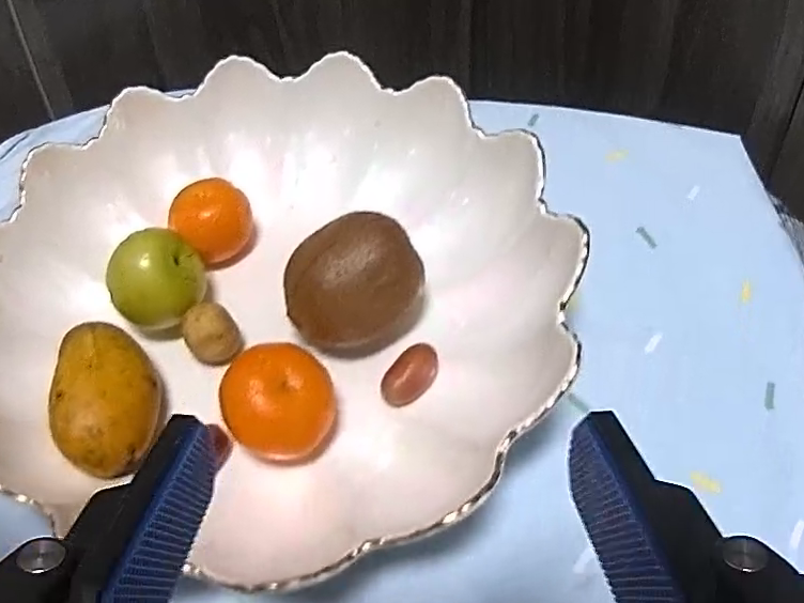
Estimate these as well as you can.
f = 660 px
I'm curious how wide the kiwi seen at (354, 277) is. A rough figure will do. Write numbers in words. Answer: Sixty-one millimetres
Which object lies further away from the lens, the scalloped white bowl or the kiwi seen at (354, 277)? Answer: The scalloped white bowl
